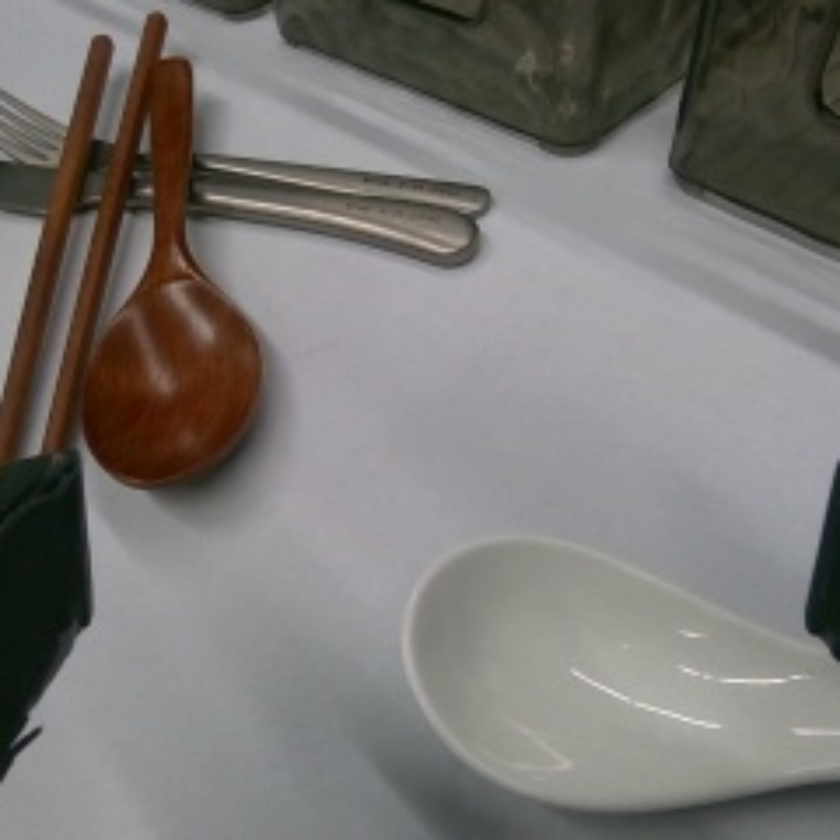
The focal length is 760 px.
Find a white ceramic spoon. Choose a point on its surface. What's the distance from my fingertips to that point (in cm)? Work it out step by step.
Where the fingertips would meet: at (430, 465), depth ≈ 11.2 cm
White ceramic spoon: at (603, 691), depth ≈ 12.2 cm
Ahead = object depth − fingertip depth = 12.2 − 11.2 = 1.0 cm
Right of the fingertips ≈ 2.9 cm
Down from the fingertips ≈ 3.7 cm
Distance = √(ahead² + right² + down²) = √(1.0² + 2.9² + 3.7²) = 4.8 cm
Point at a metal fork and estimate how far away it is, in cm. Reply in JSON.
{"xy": [22, 131], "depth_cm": 28.3}
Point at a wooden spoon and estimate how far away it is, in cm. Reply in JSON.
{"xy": [173, 383], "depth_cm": 17.0}
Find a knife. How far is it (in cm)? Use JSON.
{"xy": [428, 236], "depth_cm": 20.5}
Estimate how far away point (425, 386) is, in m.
0.18
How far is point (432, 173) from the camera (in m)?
0.23
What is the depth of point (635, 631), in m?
0.13
